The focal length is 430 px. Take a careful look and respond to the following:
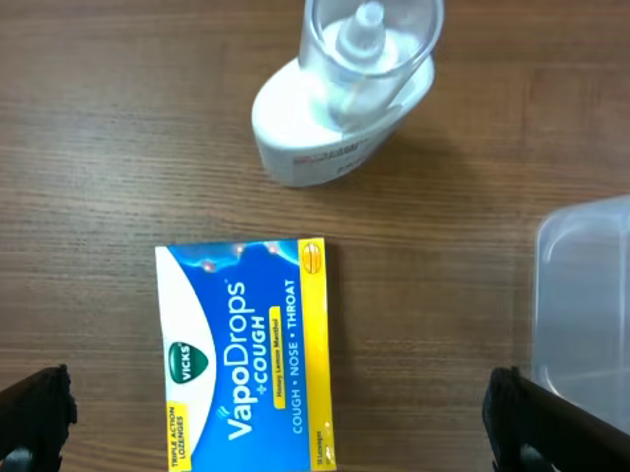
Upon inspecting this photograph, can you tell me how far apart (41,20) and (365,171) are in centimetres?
19.5

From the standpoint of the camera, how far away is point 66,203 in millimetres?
221

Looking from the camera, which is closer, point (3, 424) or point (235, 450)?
point (3, 424)

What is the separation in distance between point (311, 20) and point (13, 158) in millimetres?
203

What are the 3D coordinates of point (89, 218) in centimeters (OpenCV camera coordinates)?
(-12.1, -1.0, 22.2)

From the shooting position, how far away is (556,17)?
0.779ft

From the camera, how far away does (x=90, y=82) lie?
0.223m

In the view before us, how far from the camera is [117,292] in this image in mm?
221

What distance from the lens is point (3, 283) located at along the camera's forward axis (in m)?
0.218

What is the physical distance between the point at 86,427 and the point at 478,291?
0.721 ft

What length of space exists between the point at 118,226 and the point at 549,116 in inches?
9.29

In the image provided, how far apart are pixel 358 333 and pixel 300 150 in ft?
0.402

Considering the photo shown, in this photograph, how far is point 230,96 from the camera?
227mm

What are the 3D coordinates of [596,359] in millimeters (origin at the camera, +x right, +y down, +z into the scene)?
(147, 65, 235)

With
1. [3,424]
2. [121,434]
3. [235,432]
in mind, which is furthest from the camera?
[121,434]

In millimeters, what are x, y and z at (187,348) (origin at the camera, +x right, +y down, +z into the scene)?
(-58, 51, 193)

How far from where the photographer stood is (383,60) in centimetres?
10.3

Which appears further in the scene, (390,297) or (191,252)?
(390,297)

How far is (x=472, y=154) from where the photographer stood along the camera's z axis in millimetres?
233

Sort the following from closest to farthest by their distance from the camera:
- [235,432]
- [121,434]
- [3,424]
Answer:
[3,424]
[235,432]
[121,434]

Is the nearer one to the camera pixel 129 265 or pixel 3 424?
pixel 3 424

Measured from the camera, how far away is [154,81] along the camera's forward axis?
225 millimetres

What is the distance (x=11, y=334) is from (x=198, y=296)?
11.5 centimetres
